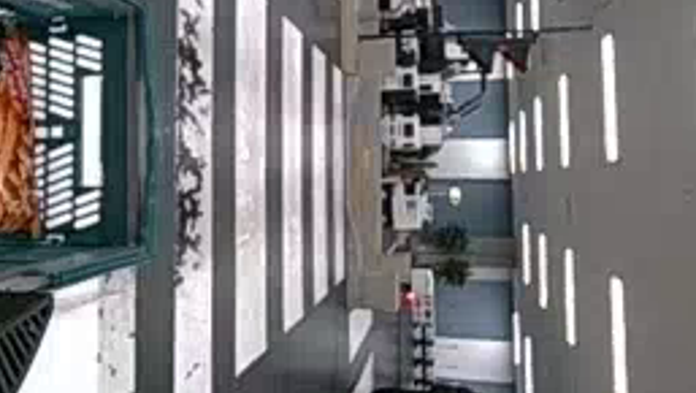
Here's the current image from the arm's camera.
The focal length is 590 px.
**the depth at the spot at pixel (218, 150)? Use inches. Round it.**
115in

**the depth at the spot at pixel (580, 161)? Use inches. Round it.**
301in

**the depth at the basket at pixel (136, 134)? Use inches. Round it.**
17in

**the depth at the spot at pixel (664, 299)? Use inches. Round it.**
194in

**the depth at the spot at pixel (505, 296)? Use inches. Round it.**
539in

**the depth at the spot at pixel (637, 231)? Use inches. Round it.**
219in

